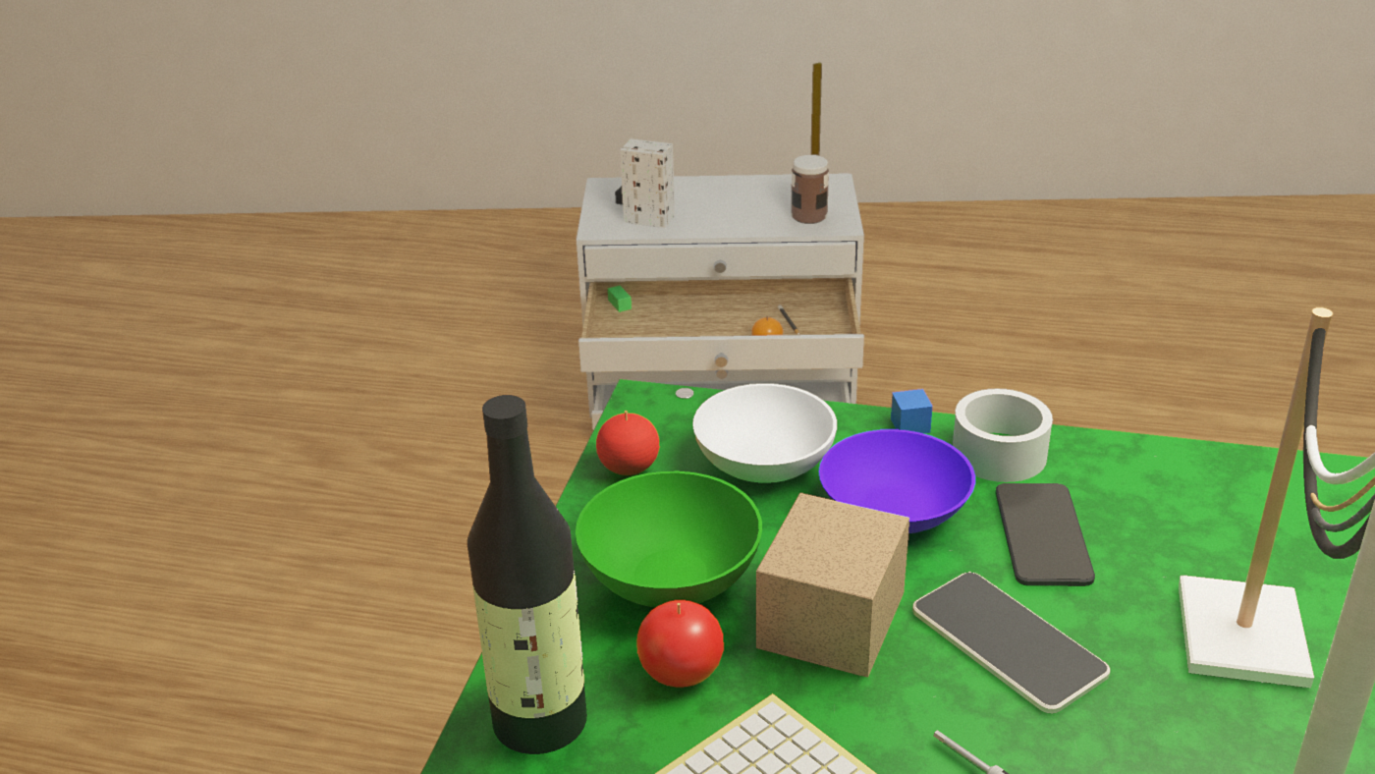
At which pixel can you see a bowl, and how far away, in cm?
(764, 431), 145.4 cm

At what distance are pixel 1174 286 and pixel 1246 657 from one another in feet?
8.565

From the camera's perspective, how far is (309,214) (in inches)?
160.66

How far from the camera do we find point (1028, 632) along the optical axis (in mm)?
1193

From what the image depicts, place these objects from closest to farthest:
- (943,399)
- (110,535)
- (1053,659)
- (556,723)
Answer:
1. (556,723)
2. (1053,659)
3. (110,535)
4. (943,399)

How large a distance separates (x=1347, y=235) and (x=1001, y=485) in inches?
114.11

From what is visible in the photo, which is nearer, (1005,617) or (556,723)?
(556,723)

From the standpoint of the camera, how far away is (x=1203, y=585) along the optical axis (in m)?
1.226

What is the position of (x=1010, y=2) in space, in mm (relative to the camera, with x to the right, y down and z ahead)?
(853, -1017, 3734)

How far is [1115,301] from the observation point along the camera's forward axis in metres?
3.540

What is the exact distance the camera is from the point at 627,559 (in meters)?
1.290

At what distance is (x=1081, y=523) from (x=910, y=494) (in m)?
0.161

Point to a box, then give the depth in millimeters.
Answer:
(831, 583), 1133 millimeters

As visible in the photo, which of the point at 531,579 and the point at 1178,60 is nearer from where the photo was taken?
the point at 531,579

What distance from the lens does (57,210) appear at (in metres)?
4.105

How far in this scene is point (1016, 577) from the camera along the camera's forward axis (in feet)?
4.128

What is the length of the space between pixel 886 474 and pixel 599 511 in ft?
0.960

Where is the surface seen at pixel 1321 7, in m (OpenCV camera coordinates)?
(1.675, -1.003, 3.729)

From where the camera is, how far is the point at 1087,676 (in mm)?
1147
